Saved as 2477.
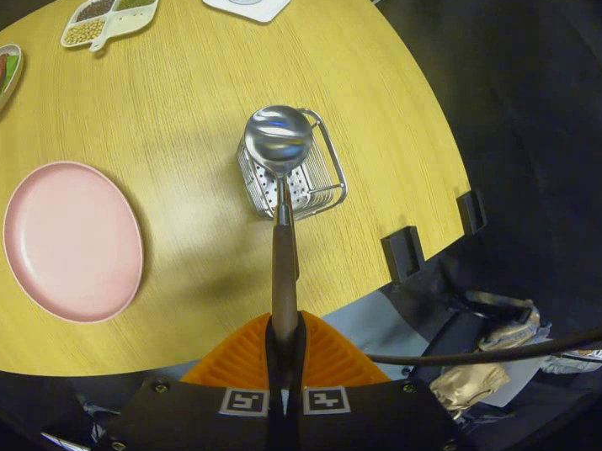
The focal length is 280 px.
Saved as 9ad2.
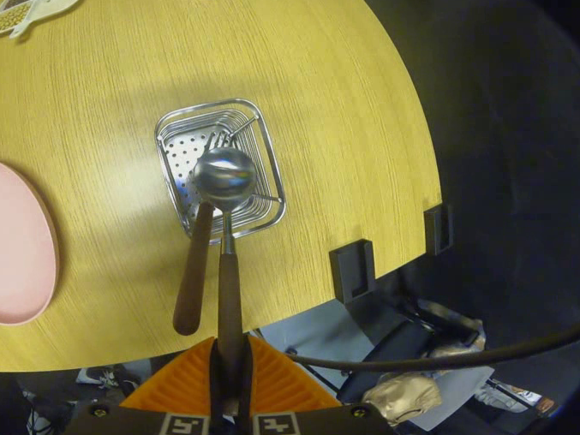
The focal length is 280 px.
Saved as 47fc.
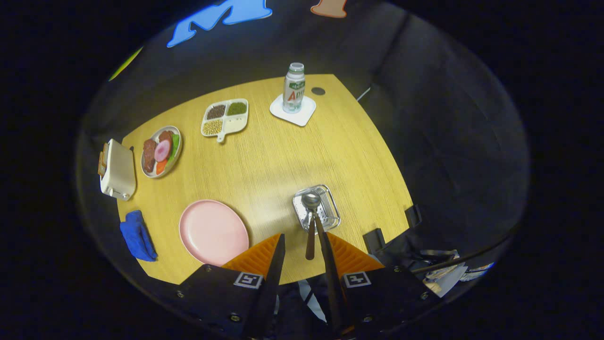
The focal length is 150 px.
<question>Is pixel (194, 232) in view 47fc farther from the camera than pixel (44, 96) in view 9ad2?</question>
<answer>Yes.</answer>
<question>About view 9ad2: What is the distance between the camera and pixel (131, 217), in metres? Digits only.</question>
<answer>0.250</answer>
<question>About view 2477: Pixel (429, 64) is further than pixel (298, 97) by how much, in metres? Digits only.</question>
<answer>0.277</answer>
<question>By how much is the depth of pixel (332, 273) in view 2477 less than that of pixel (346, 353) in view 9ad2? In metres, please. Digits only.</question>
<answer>1.076</answer>
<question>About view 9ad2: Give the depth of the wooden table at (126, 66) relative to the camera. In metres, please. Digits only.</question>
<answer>0.227</answer>
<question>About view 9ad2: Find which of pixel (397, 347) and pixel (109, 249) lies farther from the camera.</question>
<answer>pixel (397, 347)</answer>
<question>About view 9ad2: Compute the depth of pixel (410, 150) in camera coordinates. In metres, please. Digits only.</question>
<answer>0.391</answer>
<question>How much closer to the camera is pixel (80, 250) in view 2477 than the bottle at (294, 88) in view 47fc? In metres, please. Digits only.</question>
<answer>0.114</answer>
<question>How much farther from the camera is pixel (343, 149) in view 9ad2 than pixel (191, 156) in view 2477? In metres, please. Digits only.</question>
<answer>0.045</answer>
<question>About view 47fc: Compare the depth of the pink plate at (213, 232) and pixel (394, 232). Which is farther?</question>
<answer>pixel (394, 232)</answer>
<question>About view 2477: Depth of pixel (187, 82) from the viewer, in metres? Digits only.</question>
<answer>0.289</answer>
